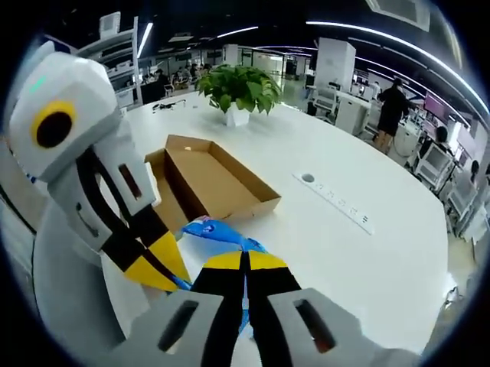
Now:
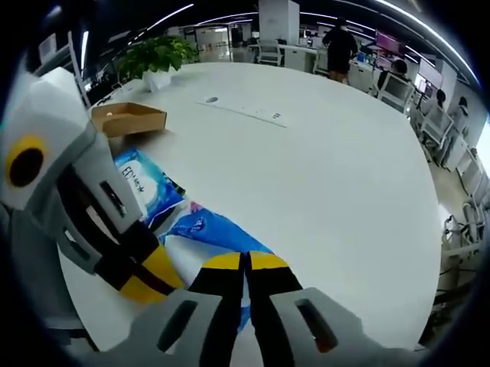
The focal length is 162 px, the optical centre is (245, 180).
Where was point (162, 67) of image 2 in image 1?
[248, 106]
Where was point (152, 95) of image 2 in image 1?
[229, 134]
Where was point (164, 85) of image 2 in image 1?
[242, 124]
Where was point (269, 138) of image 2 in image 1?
[361, 246]
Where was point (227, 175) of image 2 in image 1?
[334, 283]
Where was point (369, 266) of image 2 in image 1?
out of view
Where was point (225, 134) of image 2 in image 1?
[330, 237]
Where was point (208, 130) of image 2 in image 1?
[315, 226]
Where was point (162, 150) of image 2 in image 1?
[272, 239]
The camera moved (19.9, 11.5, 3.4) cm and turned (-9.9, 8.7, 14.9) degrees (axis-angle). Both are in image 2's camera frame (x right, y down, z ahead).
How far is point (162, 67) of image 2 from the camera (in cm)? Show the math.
In image 1: (248, 106)
Lens distortion: too large to triangulate
Estimated depth ≈ 51.5 cm
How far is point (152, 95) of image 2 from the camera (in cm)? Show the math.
In image 1: (229, 134)
Lens distortion: too large to triangulate
Estimated depth ≈ 57.1 cm
